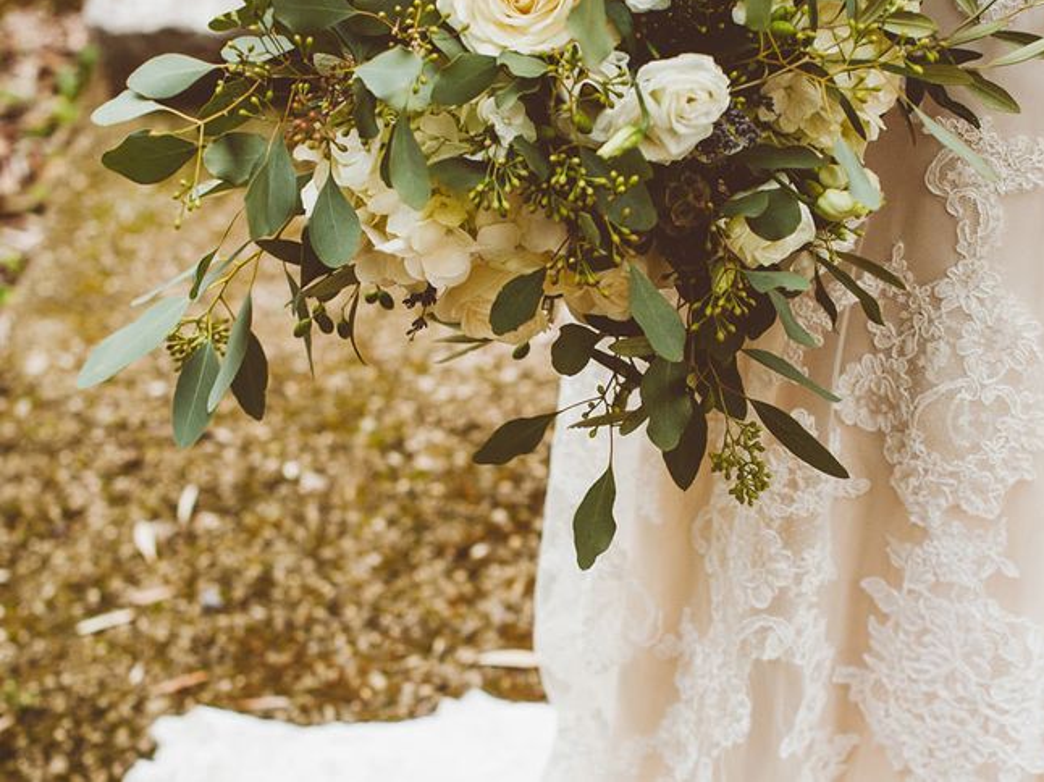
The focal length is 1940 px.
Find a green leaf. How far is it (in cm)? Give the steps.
Position in the image: (131, 341)
Opposite edges: (78, 383), (188, 299)
Size in pixels = sqrt((188 - 78)^2 + (383 - 299)^2) = 138 px
Actual size ≈ 6.6 cm
Distance from the camera = focal length * actual size / size in pixels = 1940 * 6.6 / 138 = 92.8 cm
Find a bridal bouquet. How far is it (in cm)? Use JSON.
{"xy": [590, 97], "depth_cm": 85.8}
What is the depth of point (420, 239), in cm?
87.4
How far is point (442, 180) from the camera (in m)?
0.86
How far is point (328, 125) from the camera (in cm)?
88.3
